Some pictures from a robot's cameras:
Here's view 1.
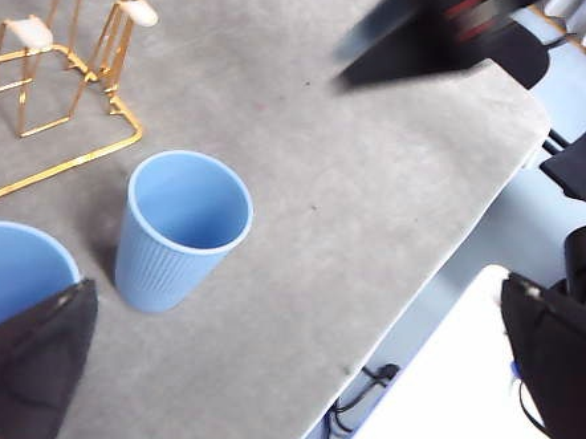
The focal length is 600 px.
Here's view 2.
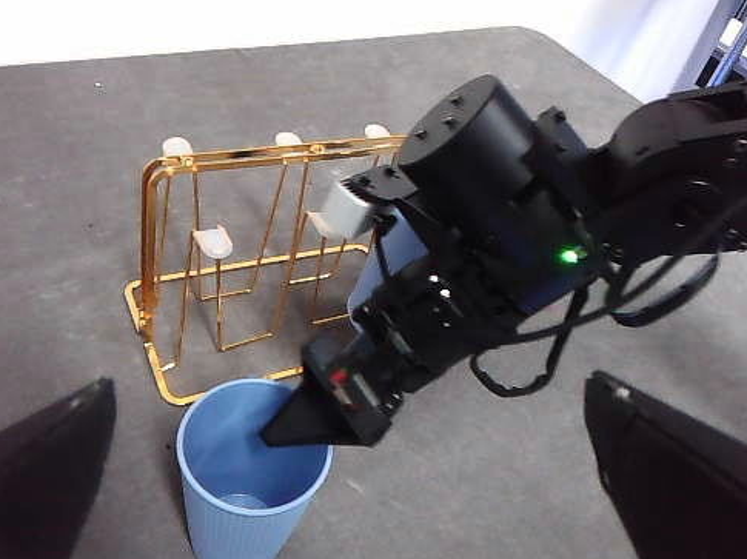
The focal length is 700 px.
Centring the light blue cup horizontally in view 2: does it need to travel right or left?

right

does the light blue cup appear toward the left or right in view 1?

left

